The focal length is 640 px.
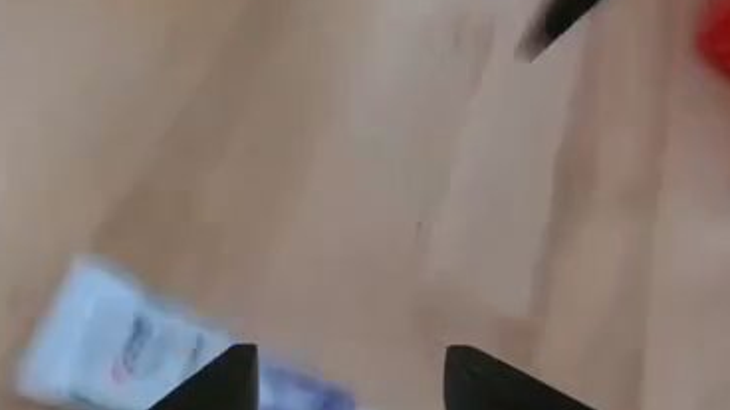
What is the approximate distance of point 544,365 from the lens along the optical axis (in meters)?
0.218

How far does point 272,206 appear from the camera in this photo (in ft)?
0.662

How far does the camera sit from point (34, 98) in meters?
0.184

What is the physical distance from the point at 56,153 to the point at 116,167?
0.67 inches

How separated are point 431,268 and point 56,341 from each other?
0.390 ft

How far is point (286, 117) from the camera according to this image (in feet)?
0.721

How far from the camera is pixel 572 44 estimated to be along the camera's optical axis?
0.306 metres

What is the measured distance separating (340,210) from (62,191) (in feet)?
0.281

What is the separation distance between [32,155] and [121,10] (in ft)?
0.206

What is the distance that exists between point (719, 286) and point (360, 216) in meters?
0.159

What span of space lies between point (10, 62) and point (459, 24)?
17.4 centimetres

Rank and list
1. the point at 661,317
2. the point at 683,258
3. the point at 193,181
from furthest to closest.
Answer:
the point at 683,258
the point at 661,317
the point at 193,181

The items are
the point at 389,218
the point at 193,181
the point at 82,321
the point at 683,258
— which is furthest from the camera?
the point at 683,258

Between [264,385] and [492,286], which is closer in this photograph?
[264,385]

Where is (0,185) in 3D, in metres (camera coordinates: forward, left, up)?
(0.168, 0.100, 0.006)

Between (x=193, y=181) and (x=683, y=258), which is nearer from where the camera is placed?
(x=193, y=181)

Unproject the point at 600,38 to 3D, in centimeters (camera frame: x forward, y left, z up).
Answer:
(31.6, -10.7, 7.6)

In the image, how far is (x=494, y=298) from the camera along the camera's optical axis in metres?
0.222

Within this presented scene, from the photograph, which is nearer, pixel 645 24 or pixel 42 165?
pixel 42 165

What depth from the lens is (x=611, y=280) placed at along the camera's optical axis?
0.249 metres

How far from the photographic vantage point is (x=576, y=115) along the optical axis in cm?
28.4

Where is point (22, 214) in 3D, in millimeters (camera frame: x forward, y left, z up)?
(167, 94, -2)

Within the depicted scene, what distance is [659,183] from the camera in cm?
28.7
